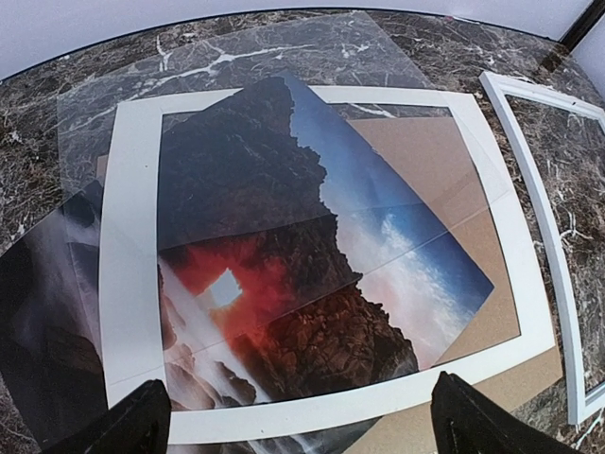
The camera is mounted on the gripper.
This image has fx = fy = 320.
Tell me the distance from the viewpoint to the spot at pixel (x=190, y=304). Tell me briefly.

8.8 inches.

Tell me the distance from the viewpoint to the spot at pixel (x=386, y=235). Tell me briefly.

10.2 inches.

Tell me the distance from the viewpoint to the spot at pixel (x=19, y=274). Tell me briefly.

8.3 inches.

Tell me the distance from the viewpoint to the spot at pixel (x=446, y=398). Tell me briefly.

3.2 inches.

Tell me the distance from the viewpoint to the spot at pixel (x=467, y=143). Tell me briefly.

12.1 inches.

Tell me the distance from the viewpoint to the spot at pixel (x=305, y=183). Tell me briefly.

10.5 inches.

